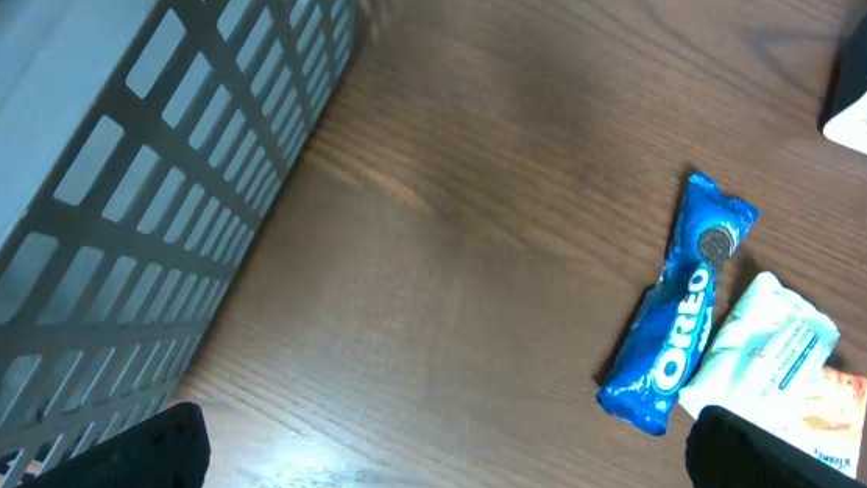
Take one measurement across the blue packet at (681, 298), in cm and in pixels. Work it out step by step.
Physical size ~ 18.1 cm
Edge pixels: (629, 421), (725, 196)
Size in pixels = sqrt((725 - 629)**2 + (421 - 196)**2) = 245 px
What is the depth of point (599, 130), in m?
0.406
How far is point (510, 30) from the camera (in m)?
0.415
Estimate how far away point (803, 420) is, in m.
0.351
